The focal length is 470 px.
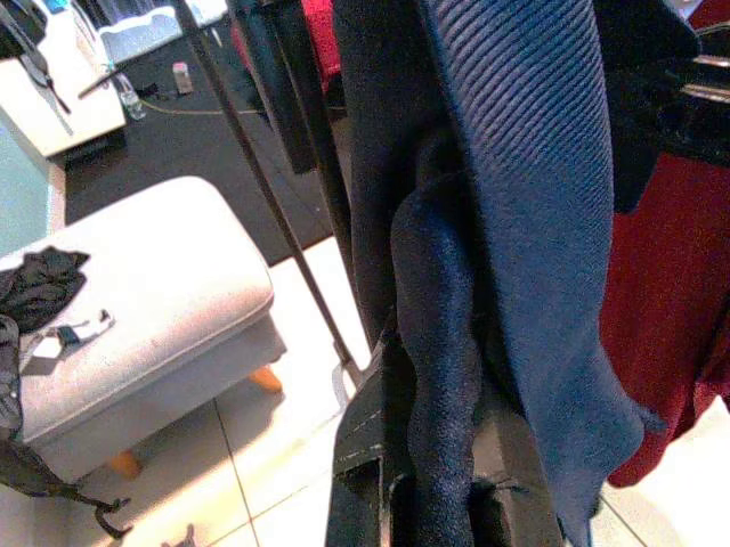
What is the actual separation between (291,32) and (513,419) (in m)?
0.215

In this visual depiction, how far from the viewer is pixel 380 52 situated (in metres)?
0.069

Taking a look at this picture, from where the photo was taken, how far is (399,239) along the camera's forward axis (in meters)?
0.065

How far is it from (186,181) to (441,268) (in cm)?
111.3

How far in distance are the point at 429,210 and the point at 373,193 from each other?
23mm

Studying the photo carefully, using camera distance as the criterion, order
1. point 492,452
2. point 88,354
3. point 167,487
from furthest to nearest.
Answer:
point 167,487 > point 88,354 > point 492,452

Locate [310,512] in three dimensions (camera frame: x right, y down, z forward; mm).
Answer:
(-109, 437, 845)

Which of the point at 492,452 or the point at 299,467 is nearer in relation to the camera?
the point at 492,452

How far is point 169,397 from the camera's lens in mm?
784

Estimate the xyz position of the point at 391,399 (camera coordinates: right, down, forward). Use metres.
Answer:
(0.003, 0.018, 0.066)

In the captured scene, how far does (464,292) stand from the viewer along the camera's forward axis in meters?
0.061

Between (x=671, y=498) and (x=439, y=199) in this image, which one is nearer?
(x=439, y=199)

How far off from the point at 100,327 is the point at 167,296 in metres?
0.110

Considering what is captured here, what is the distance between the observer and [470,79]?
5.7cm

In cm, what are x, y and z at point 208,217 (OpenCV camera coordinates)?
(-32.1, -11.1, 91.7)

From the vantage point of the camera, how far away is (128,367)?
27.66 inches

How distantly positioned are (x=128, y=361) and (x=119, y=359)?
14 millimetres

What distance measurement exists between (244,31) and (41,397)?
0.695 meters

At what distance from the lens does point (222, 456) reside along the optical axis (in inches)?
37.54

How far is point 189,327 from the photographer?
72.9 cm

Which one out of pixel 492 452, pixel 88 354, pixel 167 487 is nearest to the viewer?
pixel 492 452

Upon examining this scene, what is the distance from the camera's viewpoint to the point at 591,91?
66 mm

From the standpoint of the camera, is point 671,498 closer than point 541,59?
No
